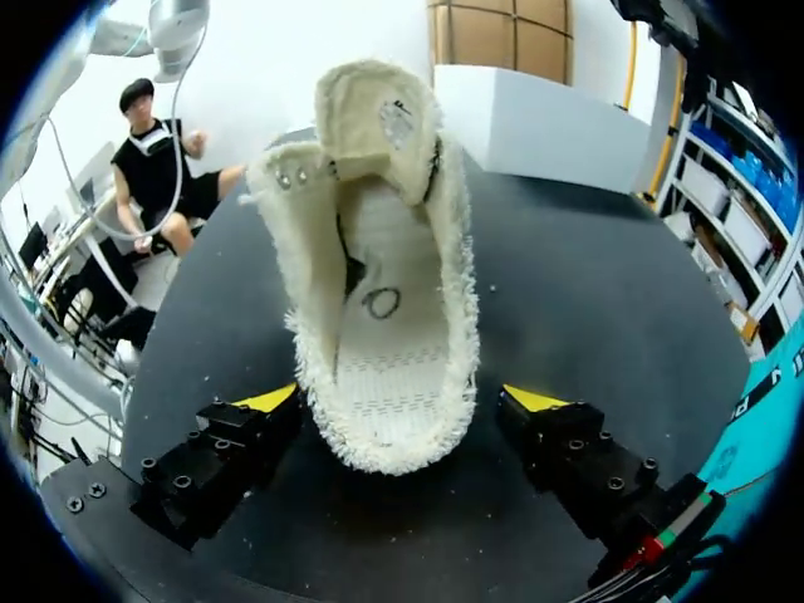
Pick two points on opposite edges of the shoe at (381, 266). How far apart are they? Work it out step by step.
Actual span: about 7.6 cm
Edge pixels: (286, 296), (471, 239)
Span in the image = sqrt((471 - 286)^2 + (296 - 239)^2) = 194 px
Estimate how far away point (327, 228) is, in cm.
15.6
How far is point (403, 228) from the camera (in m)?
0.20
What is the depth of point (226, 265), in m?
0.20
